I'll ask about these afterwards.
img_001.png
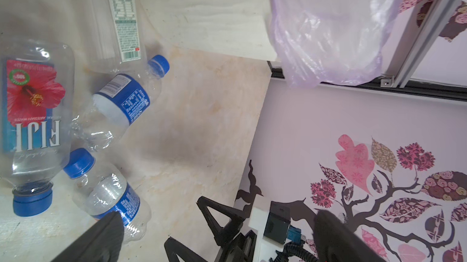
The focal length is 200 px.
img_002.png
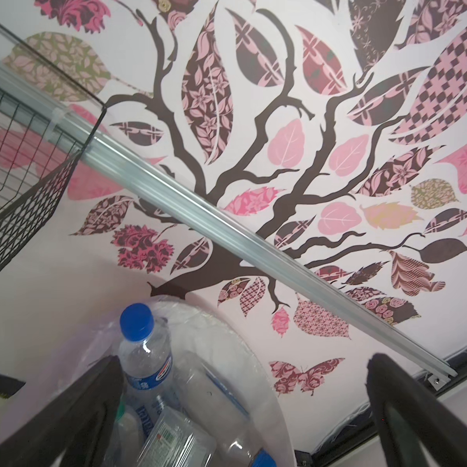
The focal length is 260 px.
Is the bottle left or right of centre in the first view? left
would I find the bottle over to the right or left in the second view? left
